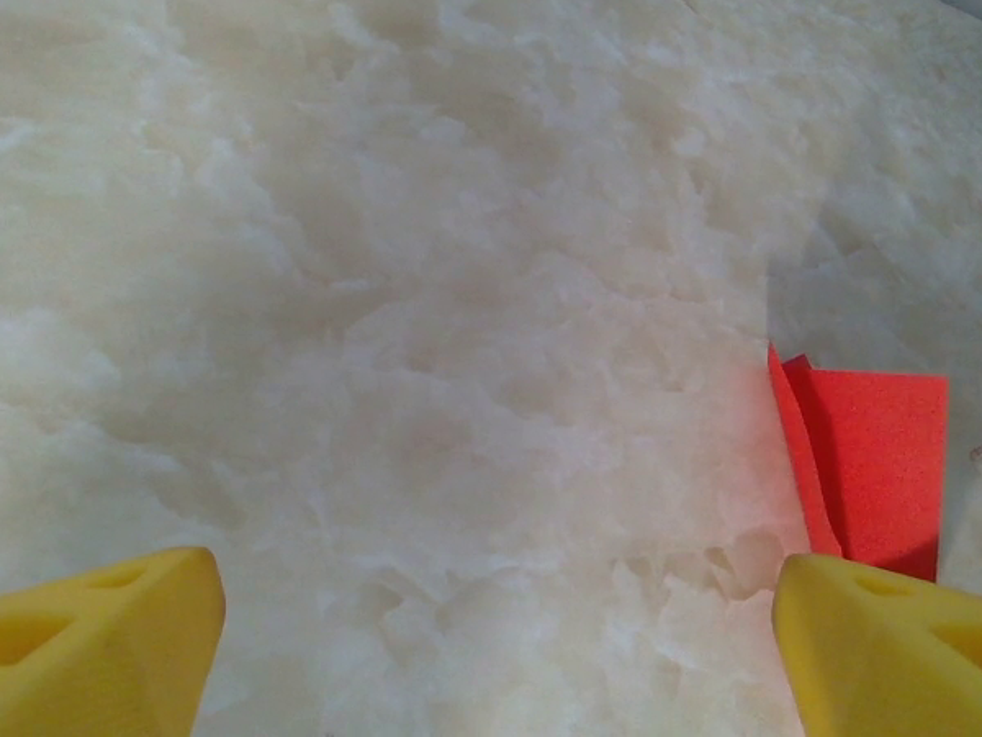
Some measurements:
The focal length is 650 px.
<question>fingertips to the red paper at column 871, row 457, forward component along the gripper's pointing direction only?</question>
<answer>Approximately 0.142m.</answer>
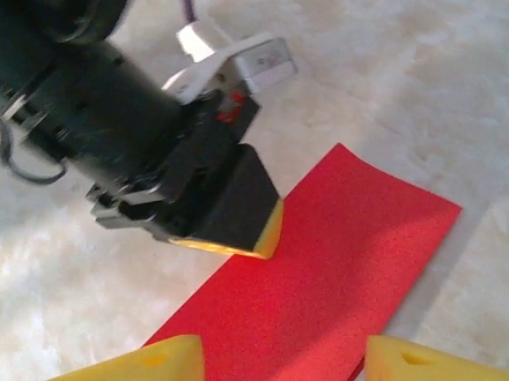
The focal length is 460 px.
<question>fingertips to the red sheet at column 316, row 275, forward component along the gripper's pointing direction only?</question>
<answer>Approximately 0.156m.</answer>
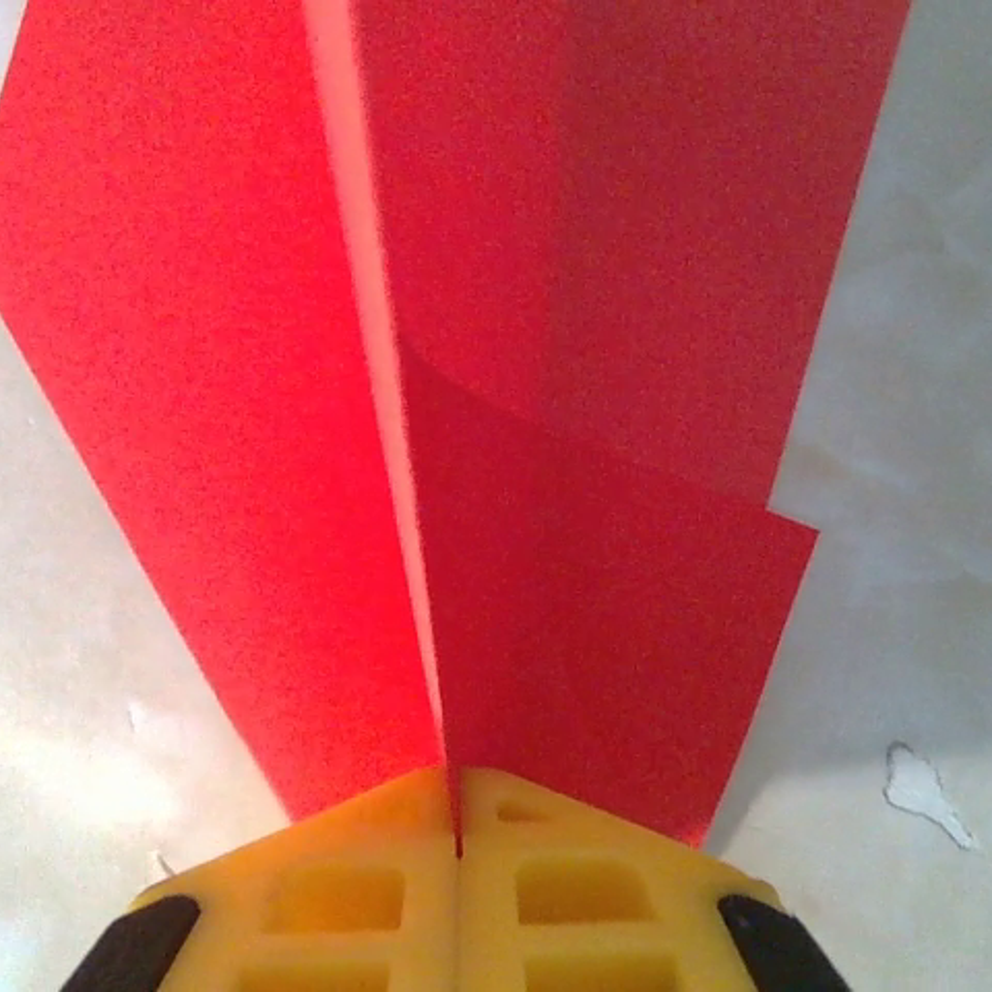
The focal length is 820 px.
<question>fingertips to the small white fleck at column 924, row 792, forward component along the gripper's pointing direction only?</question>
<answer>Approximately 0.007m.</answer>
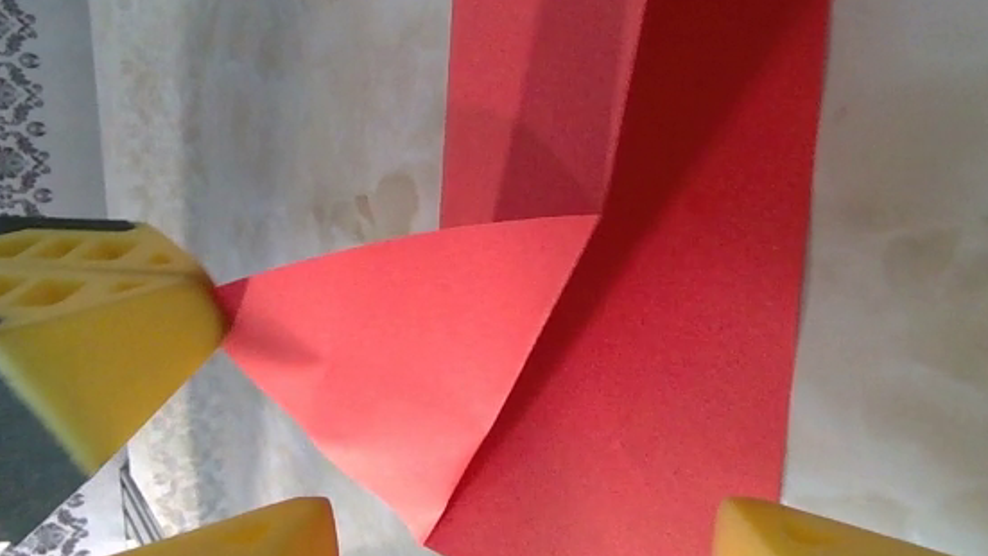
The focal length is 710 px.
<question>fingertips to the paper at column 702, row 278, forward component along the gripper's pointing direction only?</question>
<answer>Approximately 0.043m.</answer>
